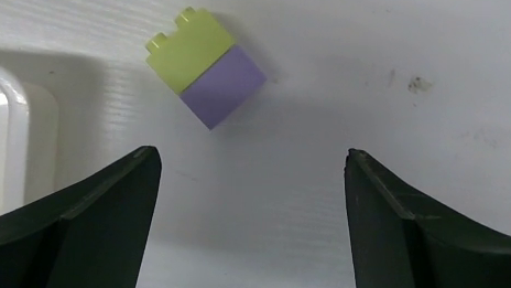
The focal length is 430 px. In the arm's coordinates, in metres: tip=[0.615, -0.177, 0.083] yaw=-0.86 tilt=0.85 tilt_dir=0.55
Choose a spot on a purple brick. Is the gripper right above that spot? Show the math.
Purple brick: at (221, 89)
Spot straight below the gripper: (227, 140)
Error right in the picture ≈ -0.005 m
Error up in the picture ≈ 0.024 m
Picture right, in the arm's axes = (cos(yaw), sin(yaw)) = (cos(-0.86), sin(-0.86)) = (0.652, -0.758)
Picture up, in the arm's axes = (-sin(yaw), cos(yaw)) = (0.758, 0.652)
Move = error right × picture right + error up × picture up = -0.005 × (0.652, -0.758) + 0.024 × (0.758, 0.652) = (0.015, 0.019) m
Target = tip + move = (0.615, -0.177) + (0.015, 0.019) = (0.630, -0.158) m
Length of the move = √(0.015² + 0.019²) = 0.024 m
Lined up (within 0.02 m)? 0.024 ≥ 0.02, so no
